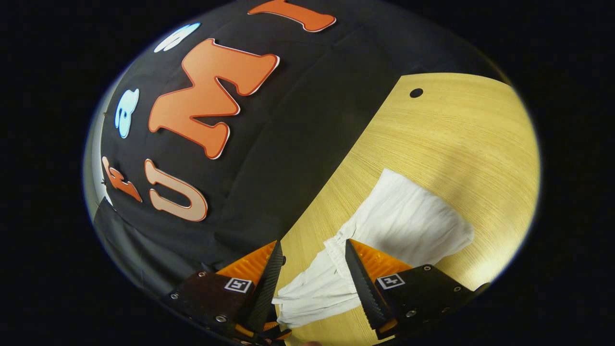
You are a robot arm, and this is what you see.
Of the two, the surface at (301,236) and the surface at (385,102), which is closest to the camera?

the surface at (385,102)

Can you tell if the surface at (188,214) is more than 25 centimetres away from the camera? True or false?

true

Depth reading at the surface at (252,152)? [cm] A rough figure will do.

45 centimetres

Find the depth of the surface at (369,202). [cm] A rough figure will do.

35 centimetres

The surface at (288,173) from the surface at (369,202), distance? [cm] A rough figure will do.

30 centimetres

